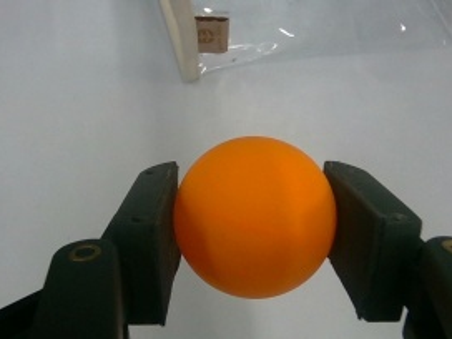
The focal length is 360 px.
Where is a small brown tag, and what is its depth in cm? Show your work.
Pixel: (211, 25)
Edge pixels: (198, 34), (228, 34)
Size in pixels = 228 - 198 = 30 px
True size: about 1.6 cm
Depth = focal length * true size / size in pixels = 360 * 1.6 / 30 = 19.2 cm
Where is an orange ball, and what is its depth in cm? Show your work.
Pixel: (253, 203)
Edge pixels: (175, 216), (334, 216)
Size in pixels = 334 - 175 = 159 px
True size: about 4.2 cm
Depth = focal length * true size / size in pixels = 360 * 4.2 / 159 = 9.5 cm
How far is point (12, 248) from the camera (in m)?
0.24
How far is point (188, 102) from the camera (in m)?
0.24
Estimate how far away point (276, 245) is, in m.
0.09
